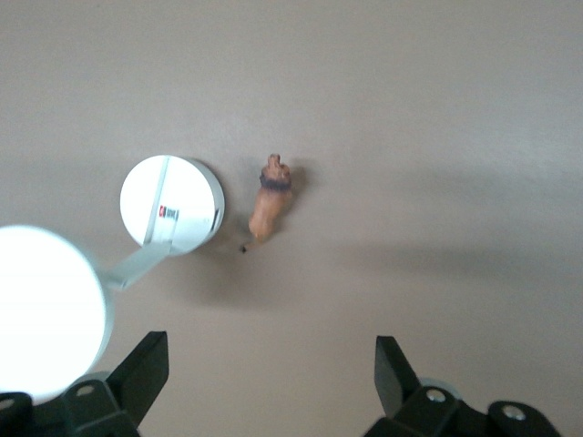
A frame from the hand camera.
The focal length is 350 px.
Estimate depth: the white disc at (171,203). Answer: The white disc at (171,203) sits 41.7 centimeters from the camera.
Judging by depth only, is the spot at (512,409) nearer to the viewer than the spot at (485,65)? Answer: Yep.
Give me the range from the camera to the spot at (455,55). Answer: The spot at (455,55) lies at roughly 38.2 centimeters from the camera.
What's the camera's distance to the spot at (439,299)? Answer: From the lens, the spot at (439,299) is about 42.4 centimeters away.
